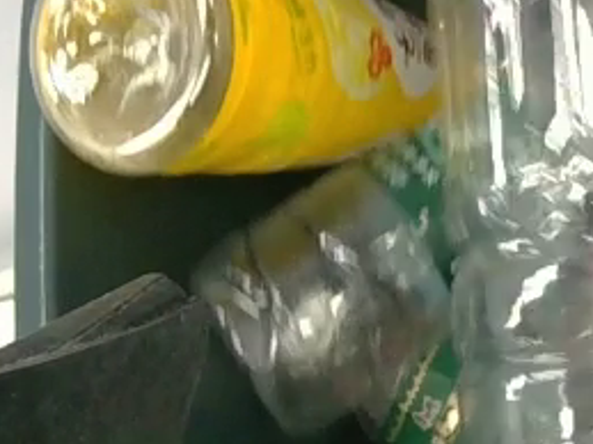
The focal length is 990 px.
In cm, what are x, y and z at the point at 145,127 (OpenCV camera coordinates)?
(-3.8, -2.5, 27.2)

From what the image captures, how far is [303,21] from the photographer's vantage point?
28.4 cm

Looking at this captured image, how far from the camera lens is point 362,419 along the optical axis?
332 millimetres

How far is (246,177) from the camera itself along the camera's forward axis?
1.130 ft

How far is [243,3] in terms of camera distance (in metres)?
0.27

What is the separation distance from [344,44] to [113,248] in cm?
8.8

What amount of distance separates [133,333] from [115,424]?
11 mm

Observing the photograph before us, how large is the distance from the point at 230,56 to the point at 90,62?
3.8cm

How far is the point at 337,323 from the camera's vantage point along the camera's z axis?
30.8 centimetres

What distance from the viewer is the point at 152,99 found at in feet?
0.89

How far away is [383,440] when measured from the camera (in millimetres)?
330

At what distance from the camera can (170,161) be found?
0.28 meters

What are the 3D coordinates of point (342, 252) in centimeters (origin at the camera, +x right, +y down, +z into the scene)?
(1.5, 0.9, 31.2)

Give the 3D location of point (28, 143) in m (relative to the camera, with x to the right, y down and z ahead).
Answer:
(-0.070, -0.022, 0.285)

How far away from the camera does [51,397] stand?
108 mm
